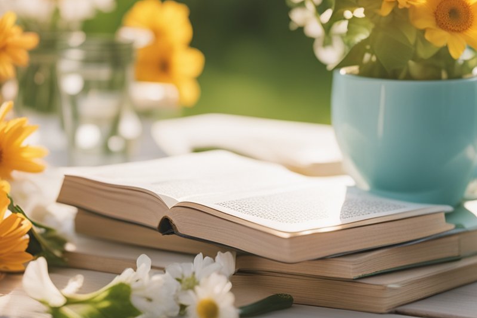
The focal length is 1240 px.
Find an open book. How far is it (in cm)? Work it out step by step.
Position in the image: (249, 206)
Endpoints: (64, 183), (447, 229)
Size in the image = √((447 - 64)² + (229 - 183)²) = 386 px
Real size ≈ 21.3 cm
Distance = focal length · real size / size in the image = 1240 · 21.3 / 386 = 68.4 cm
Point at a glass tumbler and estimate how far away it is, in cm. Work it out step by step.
Position in the image: (95, 100)
Endpoints: (89, 165), (98, 36)
Size in the image = √((98 - 89)² + (165 - 36)²) = 129 px
Real size ≈ 10.2 cm
Distance = focal length · real size / size in the image = 1240 · 10.2 / 129 = 98.0 cm
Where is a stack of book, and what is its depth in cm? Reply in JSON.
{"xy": [279, 231], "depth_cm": 62.8}
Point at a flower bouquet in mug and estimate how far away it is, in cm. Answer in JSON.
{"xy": [439, 32], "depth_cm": 68.9}
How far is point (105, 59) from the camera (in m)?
0.96
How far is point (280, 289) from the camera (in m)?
0.67
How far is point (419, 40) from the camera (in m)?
0.71
